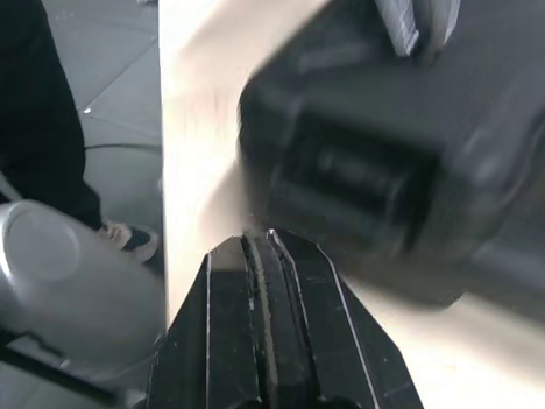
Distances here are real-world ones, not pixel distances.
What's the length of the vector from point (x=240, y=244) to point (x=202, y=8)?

23.2 centimeters

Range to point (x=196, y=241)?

15.8 centimeters

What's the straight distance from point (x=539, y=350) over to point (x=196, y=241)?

10.4 centimeters

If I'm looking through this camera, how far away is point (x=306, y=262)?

7.7 centimeters

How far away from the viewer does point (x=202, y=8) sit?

27.6 centimeters

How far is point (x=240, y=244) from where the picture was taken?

8.7 centimeters

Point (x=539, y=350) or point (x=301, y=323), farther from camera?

Point (x=539, y=350)

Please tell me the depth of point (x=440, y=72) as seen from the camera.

11.2 centimeters

